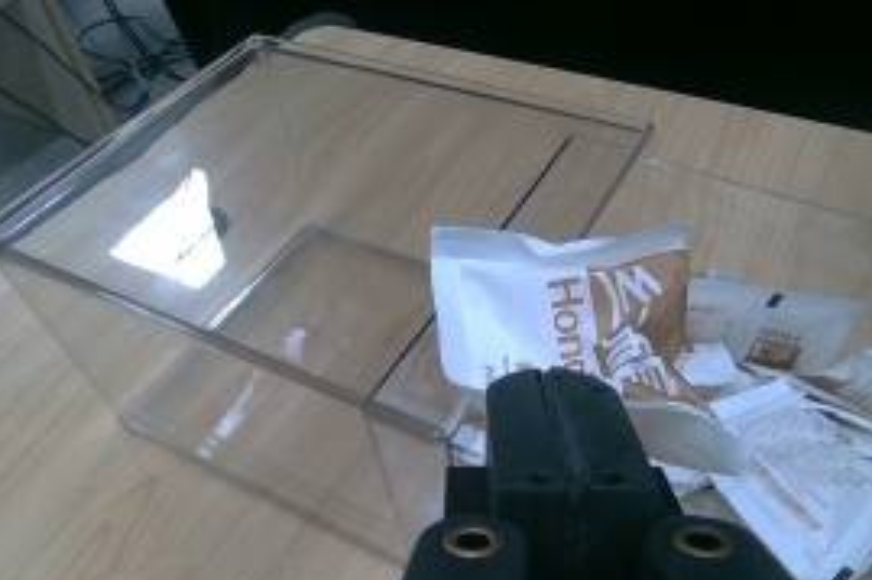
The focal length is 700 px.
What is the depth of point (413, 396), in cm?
19.5
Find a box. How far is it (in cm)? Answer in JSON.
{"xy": [212, 254], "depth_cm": 33.7}
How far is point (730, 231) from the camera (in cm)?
26.0
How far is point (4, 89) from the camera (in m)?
1.50
